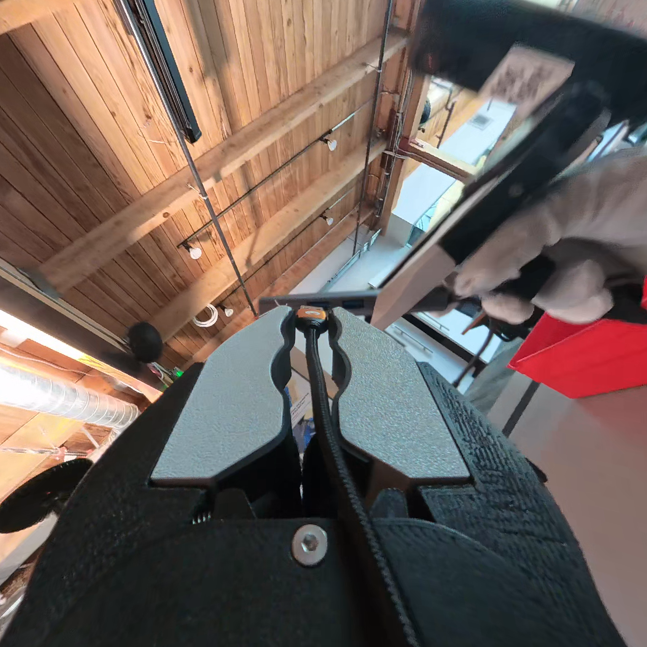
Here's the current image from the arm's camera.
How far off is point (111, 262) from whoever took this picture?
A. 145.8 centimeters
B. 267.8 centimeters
B
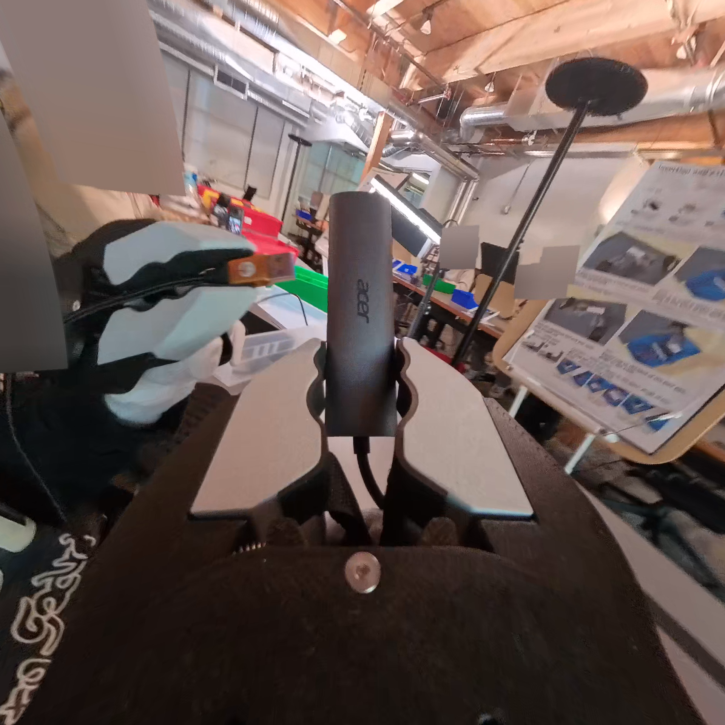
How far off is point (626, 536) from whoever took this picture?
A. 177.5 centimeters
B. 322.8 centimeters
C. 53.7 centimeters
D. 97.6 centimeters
C
